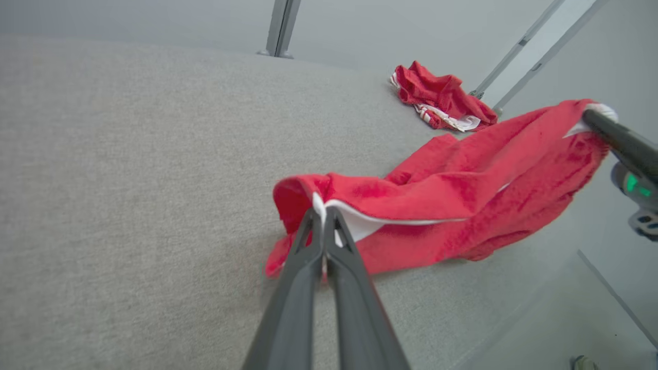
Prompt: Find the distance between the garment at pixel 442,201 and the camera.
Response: Approx. 155 millimetres.

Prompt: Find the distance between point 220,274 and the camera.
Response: Approx. 177 millimetres.

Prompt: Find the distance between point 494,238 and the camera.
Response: Approx. 227 millimetres.

